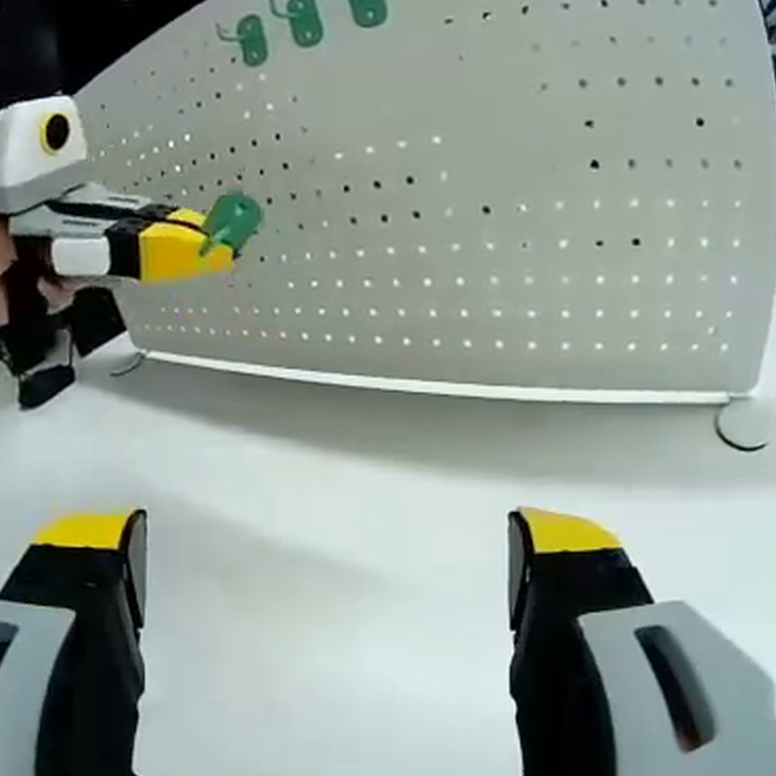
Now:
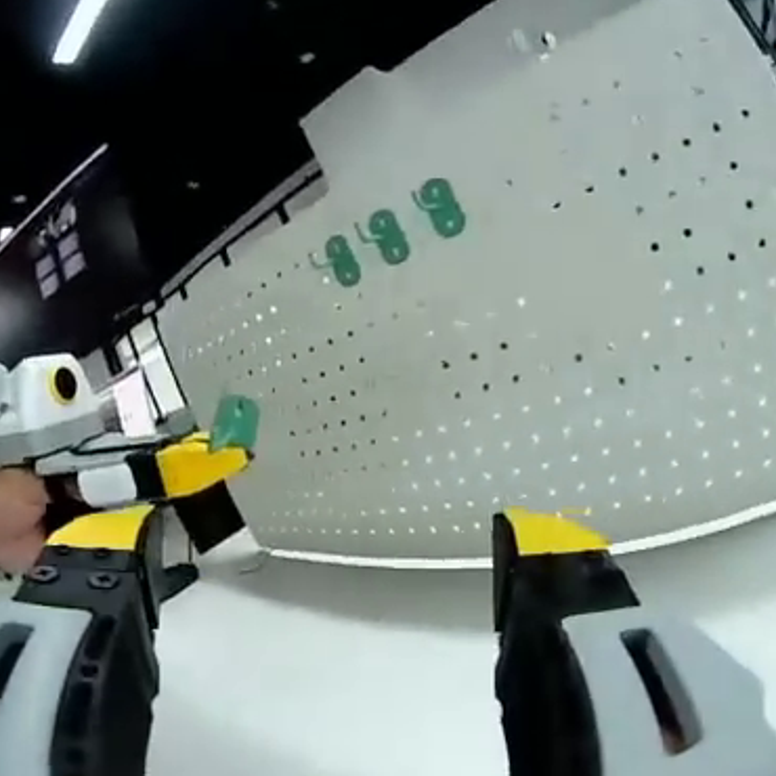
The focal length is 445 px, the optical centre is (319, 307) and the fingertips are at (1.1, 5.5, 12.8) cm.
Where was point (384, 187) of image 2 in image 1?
out of view
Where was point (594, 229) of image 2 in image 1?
[522, 52]
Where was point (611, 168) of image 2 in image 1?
[553, 0]
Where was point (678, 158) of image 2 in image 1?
[628, 11]
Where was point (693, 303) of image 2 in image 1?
[614, 155]
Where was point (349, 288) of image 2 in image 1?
[253, 69]
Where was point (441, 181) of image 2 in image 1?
out of view
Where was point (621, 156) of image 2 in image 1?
out of view
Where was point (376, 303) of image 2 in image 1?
[280, 90]
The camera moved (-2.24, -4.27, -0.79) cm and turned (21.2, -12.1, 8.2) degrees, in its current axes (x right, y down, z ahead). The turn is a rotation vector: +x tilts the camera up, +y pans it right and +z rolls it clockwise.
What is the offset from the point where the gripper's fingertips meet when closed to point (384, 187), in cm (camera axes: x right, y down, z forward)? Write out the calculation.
Same point in image 1: out of view, so can't triangulate
Depth ≈ 33.9 cm
Right of the camera ≈ 5.1 cm
Down from the camera ≈ -9.4 cm
From the fingertips = (right, down, depth) - fingertips = (5.1, -9.4, 33.9) - (1.1, 5.5, 12.8) = (4.0, -14.9, 21.1) cm
Between the fingers? no
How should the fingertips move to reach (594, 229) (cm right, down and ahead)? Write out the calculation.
Same point in image 1: (522, 52)
Lens distortion: too large to triangulate
Depth ≈ 24.7 cm
Right of the camera ≈ 17.9 cm
Down from the camera ≈ -5.1 cm
From the fingertips = (right, down, depth) - fingertips = (17.9, -5.1, 24.7) - (1.1, 5.5, 12.8) = (16.8, -10.6, 11.9) cm
Between the fingers? no
